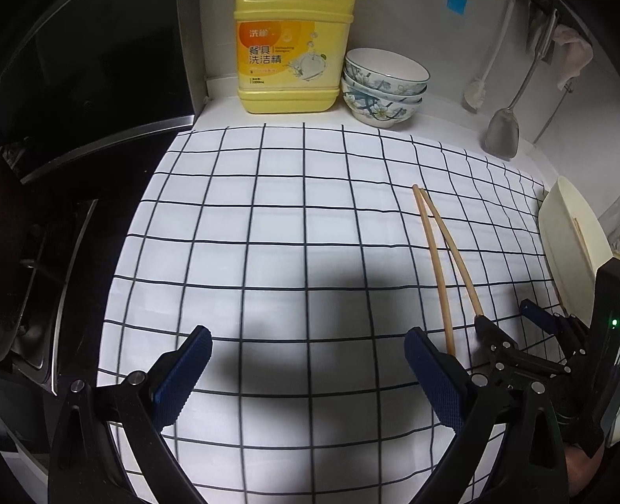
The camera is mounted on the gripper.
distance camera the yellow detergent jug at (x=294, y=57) approximately 21.9 centimetres
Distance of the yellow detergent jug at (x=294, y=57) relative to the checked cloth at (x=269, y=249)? approximately 23.4 centimetres
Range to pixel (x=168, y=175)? approximately 21.2 centimetres
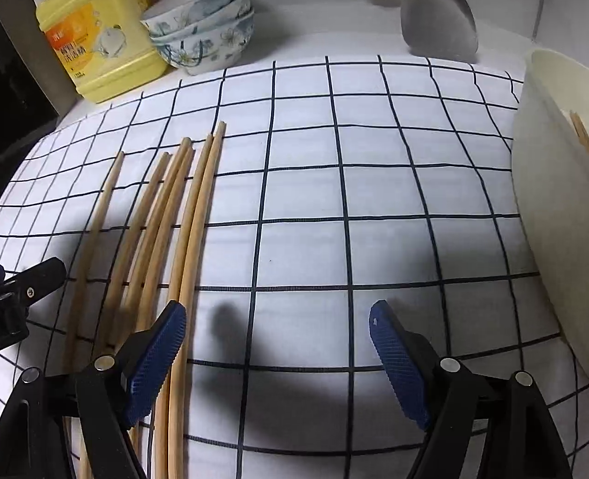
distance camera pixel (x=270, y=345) approximately 12.4 centimetres
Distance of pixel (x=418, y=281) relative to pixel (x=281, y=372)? approximately 7.8 centimetres
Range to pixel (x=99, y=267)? approximately 15.3 centimetres
